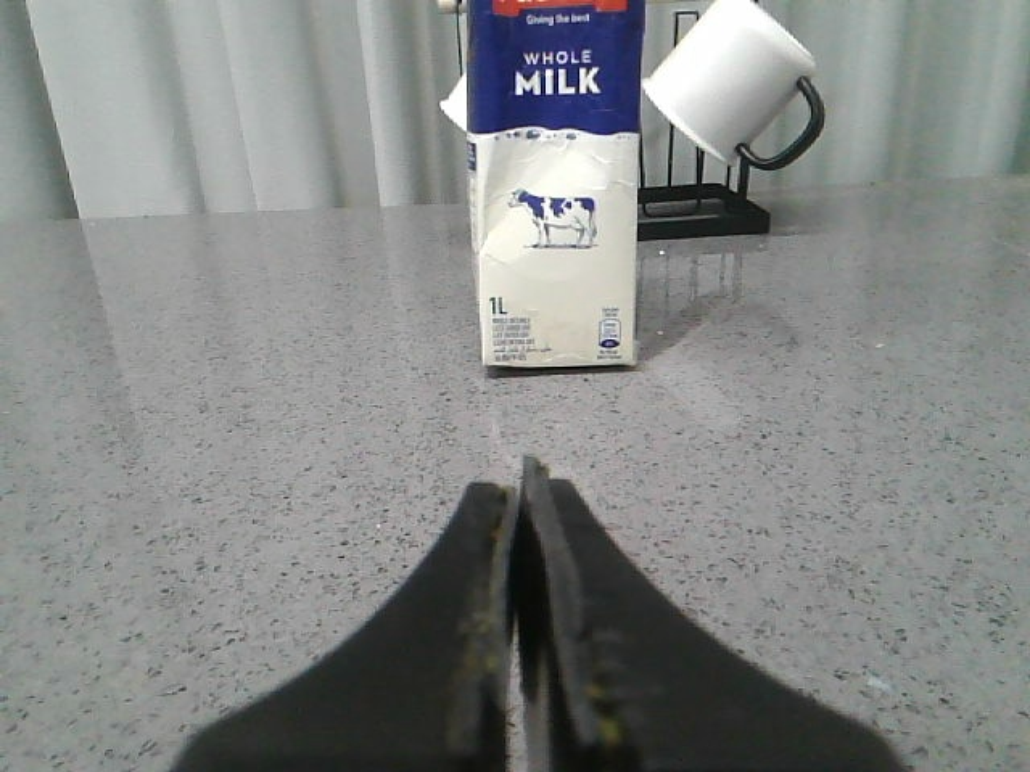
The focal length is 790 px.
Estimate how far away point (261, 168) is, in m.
0.76
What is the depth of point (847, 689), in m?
0.20
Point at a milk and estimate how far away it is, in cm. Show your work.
Position in the image: (556, 185)
Endpoints: (470, 183), (636, 183)
Size in pixels = 636 - 470 = 166 px
Physical size ≈ 7.2 cm
Depth = focal length · physical size / size in pixels = 790 · 7.2 / 166 = 34.3 cm
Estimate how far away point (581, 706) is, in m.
0.07
